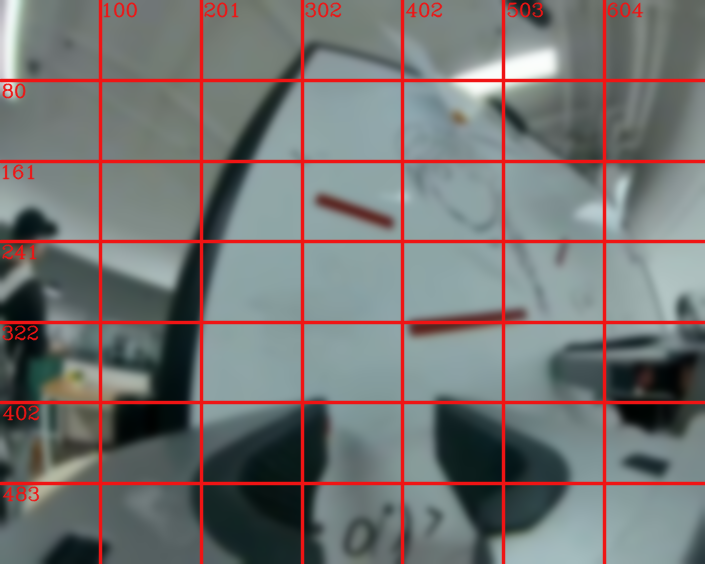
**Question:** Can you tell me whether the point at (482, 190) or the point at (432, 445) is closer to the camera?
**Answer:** point at (432, 445)

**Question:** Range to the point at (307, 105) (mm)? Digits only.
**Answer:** 222

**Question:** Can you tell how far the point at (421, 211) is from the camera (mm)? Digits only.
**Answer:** 192

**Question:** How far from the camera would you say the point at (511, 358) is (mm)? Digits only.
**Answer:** 154

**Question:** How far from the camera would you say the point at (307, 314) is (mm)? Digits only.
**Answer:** 134

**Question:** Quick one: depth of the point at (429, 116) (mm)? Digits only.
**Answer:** 283

